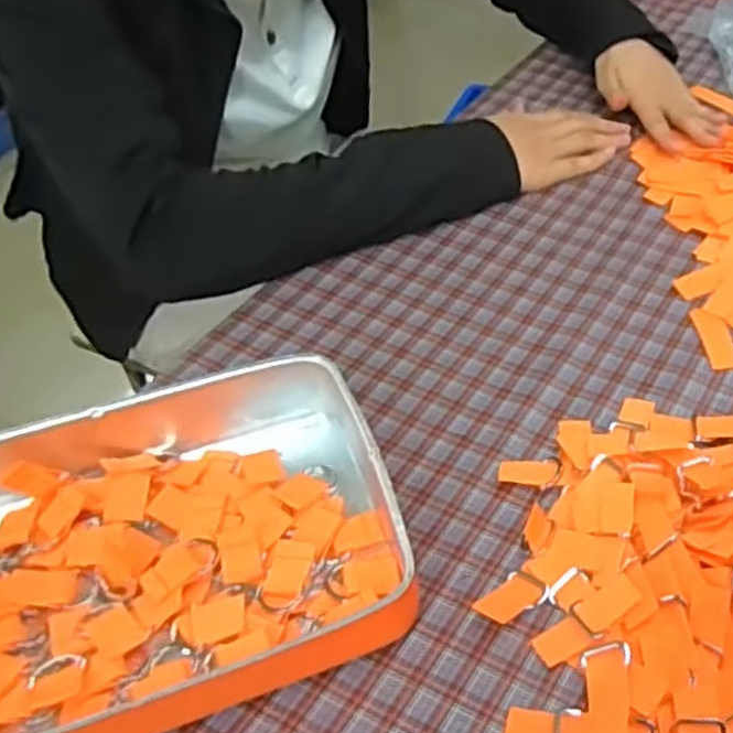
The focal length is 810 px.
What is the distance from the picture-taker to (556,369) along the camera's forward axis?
0.532m

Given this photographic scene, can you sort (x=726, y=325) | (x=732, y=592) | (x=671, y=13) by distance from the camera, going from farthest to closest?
(x=671, y=13) → (x=726, y=325) → (x=732, y=592)

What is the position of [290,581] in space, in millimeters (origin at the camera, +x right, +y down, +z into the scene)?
(-36, 113, 430)

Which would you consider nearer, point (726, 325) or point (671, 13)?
point (726, 325)

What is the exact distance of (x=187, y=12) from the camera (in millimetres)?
718

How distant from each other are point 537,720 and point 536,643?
0.041m

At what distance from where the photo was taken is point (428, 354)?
563 mm

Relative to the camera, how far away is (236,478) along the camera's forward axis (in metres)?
0.490

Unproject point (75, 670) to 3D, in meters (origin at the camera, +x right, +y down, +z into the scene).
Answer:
(-0.134, 0.149, 0.419)

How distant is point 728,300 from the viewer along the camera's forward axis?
538 millimetres

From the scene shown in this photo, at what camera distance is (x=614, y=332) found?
1.800ft

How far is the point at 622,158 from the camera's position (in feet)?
2.223

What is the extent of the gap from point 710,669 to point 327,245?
41.7 centimetres

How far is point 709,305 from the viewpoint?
1.782 feet

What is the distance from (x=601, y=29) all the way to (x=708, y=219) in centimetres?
26.0

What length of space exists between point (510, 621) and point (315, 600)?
10.2 cm

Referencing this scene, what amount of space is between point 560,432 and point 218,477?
0.662 ft

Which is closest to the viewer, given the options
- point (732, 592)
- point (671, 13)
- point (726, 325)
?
point (732, 592)

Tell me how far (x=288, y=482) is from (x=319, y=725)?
0.473 feet

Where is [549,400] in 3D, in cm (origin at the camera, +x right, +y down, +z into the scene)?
(12.0, 2.3, 51.3)

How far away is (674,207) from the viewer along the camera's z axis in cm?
62.5
